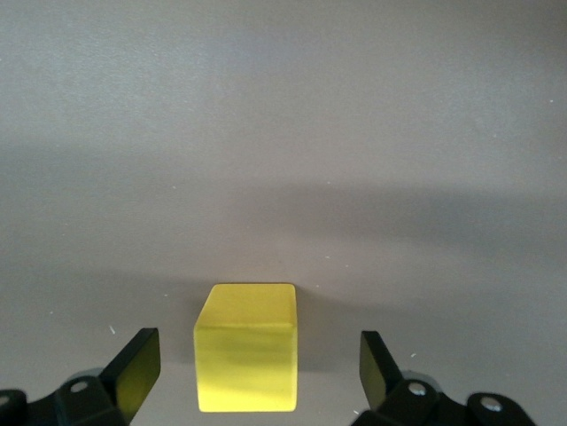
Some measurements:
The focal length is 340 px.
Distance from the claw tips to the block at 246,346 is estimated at 0.009m.
